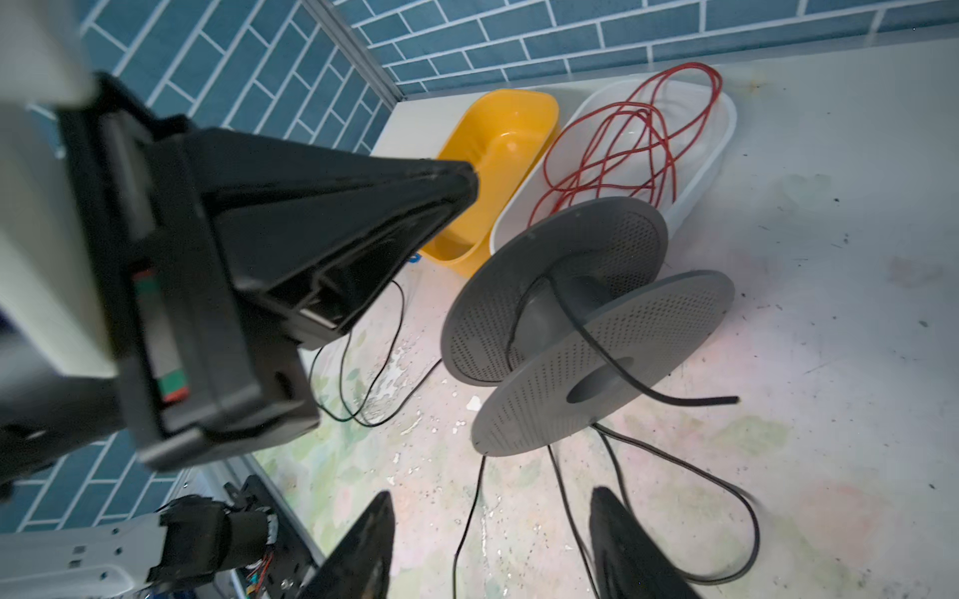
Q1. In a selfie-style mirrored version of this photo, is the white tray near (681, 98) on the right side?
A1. no

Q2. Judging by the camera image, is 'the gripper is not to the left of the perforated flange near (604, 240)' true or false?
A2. false

